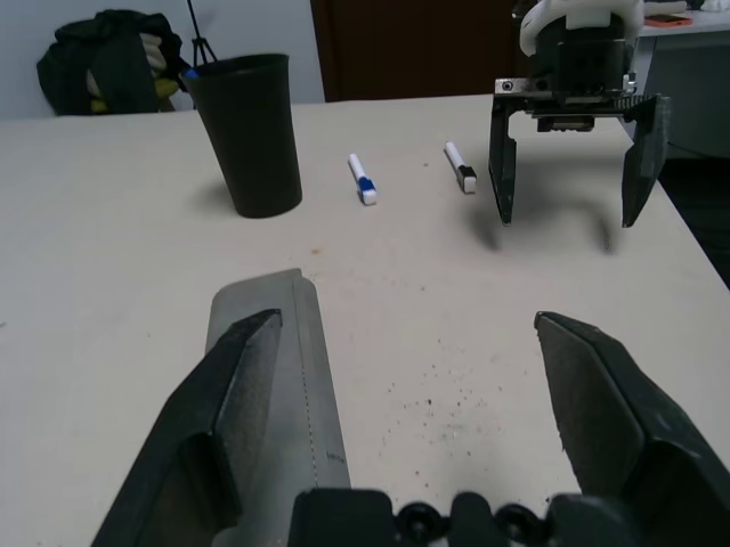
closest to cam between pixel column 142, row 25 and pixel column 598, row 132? Pixel column 598, row 132
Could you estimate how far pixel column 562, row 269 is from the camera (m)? 0.260 m
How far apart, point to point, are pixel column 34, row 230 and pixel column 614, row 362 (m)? 0.473 m
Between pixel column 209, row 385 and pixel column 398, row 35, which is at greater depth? Pixel column 398, row 35
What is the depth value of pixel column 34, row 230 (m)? 0.401 m
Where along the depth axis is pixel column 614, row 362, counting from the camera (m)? 0.087 m
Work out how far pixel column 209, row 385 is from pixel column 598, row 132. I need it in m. 0.457 m
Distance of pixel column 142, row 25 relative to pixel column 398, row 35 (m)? 0.981 m
